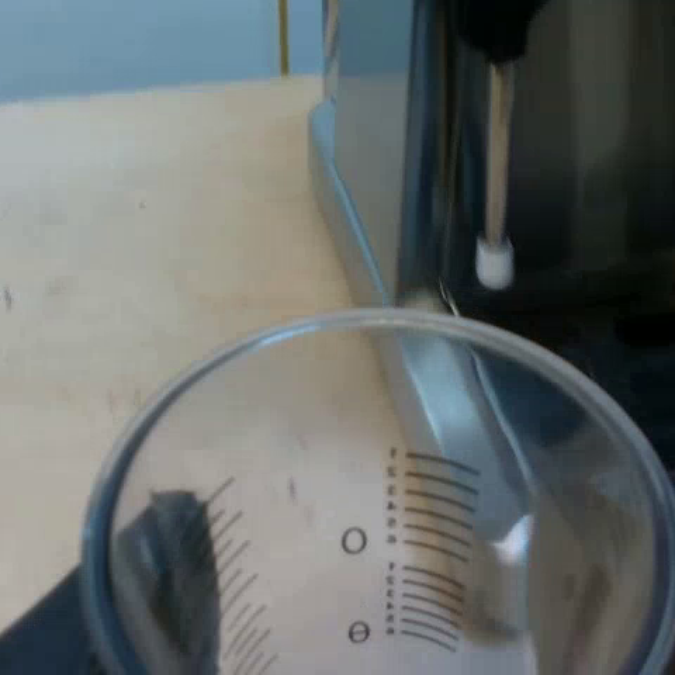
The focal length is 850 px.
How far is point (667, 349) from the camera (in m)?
0.33
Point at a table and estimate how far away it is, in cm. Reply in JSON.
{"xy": [99, 253], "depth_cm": 45.3}
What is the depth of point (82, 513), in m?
0.34
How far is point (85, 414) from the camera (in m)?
0.37
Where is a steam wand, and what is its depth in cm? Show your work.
Location: (497, 170)
Edge pixels: (494, 290), (495, 65)
Size in pixels = √((495 − 494)² + (290 − 65)²) = 225 px
True size ≈ 8.1 cm
Distance from the camera = focal length × true size / size in pixels = 850 × 8.1 / 225 = 30.6 cm
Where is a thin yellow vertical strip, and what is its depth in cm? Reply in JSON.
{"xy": [283, 37], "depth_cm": 99.9}
